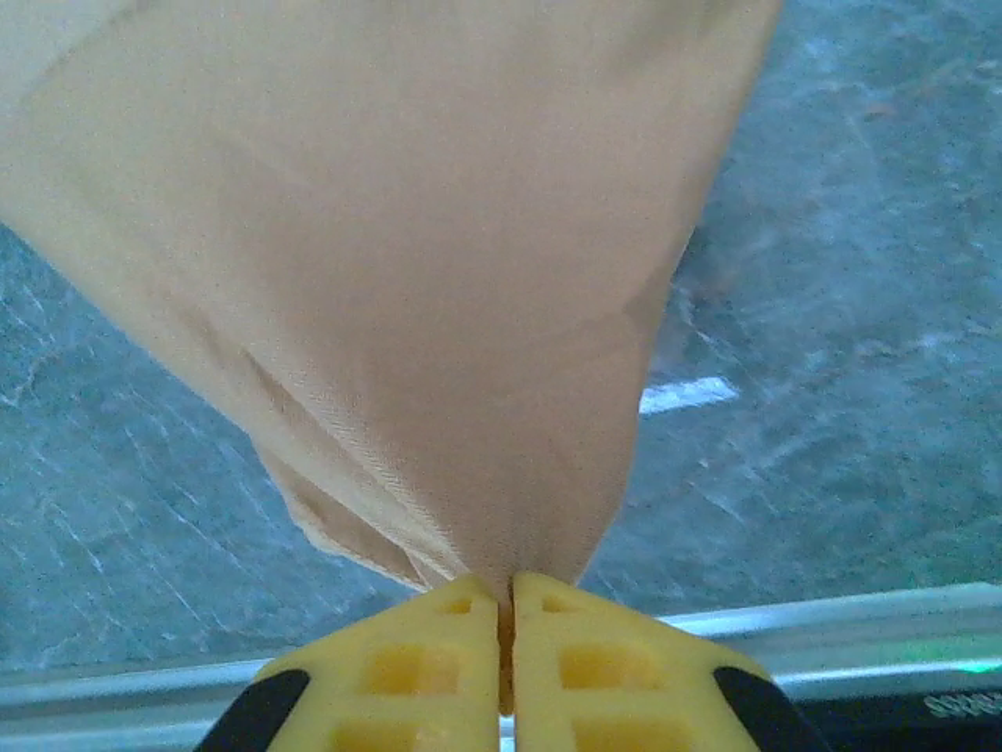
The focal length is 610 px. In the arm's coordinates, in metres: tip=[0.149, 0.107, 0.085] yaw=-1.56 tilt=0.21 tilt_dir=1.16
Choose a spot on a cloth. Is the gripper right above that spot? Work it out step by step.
Cloth: pixel (395, 226)
Spot straight below the gripper: (555, 436)
Offset right in the image ≈ -0.043 m
Offset up in the image ≈ 0.045 m
Image right, in the arm's axes = (cos(yaw), sin(yaw)) = (cos(-1.56), sin(-1.56)) = (0.011, -1.000)
Image up, in the arm's axes = (-sin(yaw), cos(yaw)) = (1.000, 0.011)
Move = offset right · image right + offset up · image up = -0.043 · (0.011, -1.000) + 0.045 · (1.000, 0.011) = (0.045, 0.043) m
Goal = tip + move = (0.149, 0.107) + (0.045, 0.043) = (0.194, 0.150) m
Distance to move = √(0.045² + 0.043²) = 0.062 m
Lined up (within 0.02 m)? 0.062 ≥ 0.02, so no
